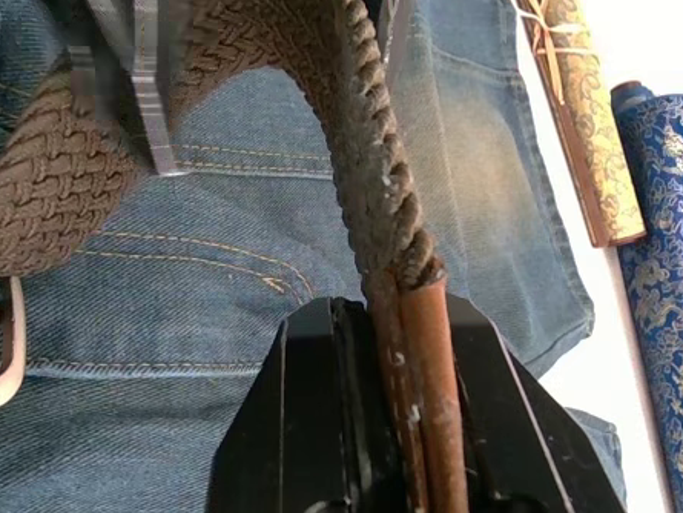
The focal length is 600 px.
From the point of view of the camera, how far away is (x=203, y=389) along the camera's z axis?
0.586ft

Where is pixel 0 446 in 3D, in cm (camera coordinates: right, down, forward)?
(-7.8, 4.3, 13.2)

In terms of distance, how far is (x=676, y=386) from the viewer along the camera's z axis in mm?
501

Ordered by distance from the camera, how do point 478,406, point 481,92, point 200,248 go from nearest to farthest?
point 478,406
point 200,248
point 481,92

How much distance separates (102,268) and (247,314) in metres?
0.052

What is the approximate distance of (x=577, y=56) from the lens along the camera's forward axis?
530 millimetres

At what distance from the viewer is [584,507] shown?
5.7 cm

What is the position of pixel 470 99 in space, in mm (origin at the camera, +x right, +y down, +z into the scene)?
(84, -102, 403)

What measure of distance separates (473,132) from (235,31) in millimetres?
307

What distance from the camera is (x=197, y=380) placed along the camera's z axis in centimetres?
17.8

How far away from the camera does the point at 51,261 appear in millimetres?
129

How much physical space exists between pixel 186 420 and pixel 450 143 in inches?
9.77

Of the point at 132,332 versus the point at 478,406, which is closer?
the point at 478,406

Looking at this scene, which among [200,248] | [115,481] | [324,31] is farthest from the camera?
[200,248]

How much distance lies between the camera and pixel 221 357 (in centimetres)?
18.7

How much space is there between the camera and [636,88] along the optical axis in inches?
22.64

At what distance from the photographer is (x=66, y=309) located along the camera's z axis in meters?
0.154

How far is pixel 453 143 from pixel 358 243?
0.993 ft

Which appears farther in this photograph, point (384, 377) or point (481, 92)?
point (481, 92)

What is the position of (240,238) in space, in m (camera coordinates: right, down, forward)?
(-0.035, -0.006, 0.207)

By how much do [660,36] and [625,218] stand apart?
20.0cm

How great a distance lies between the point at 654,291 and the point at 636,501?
17.6cm
